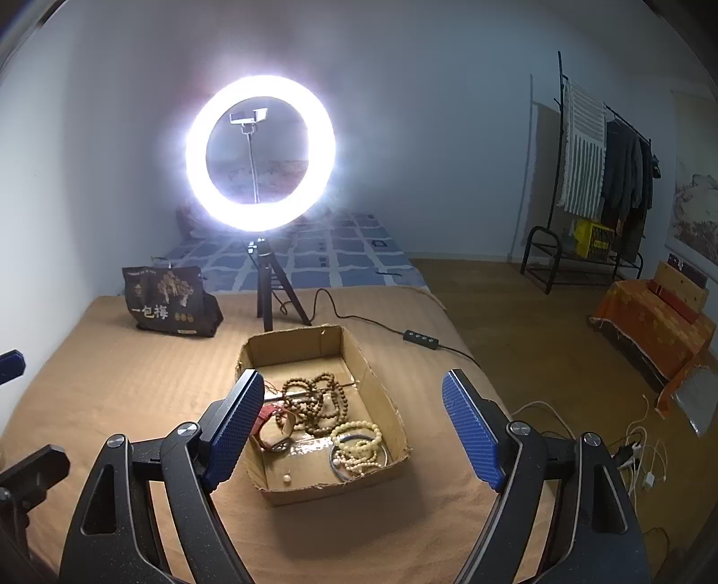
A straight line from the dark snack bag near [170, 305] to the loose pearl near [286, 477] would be 41.3 cm long.
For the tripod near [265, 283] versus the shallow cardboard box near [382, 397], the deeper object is the tripod.
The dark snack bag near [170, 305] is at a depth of 47.8 cm.
